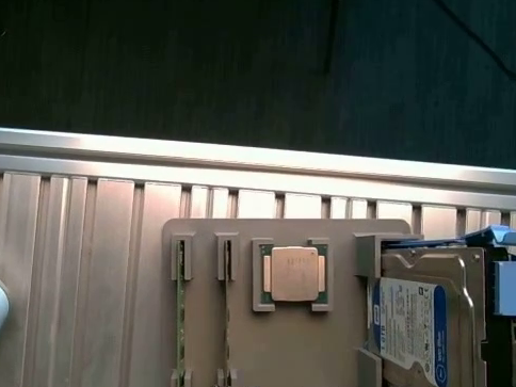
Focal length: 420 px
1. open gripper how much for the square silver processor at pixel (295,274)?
approx. 1.5 inches
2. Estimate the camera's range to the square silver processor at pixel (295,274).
approx. 13.2 inches
